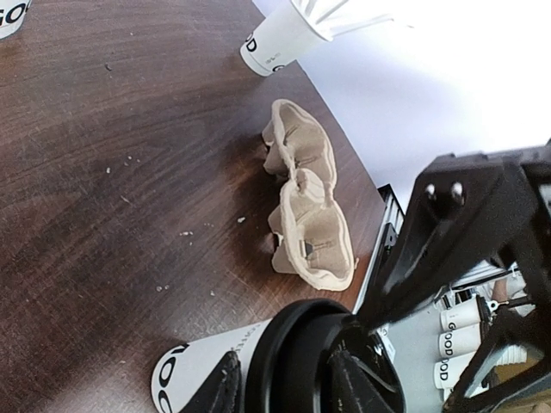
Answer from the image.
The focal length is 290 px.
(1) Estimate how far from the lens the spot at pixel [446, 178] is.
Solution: about 4.3 inches
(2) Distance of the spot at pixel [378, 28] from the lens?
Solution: about 18.1 inches
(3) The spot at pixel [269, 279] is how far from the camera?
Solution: about 10.3 inches
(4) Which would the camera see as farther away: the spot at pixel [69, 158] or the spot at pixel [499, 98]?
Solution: the spot at pixel [499, 98]
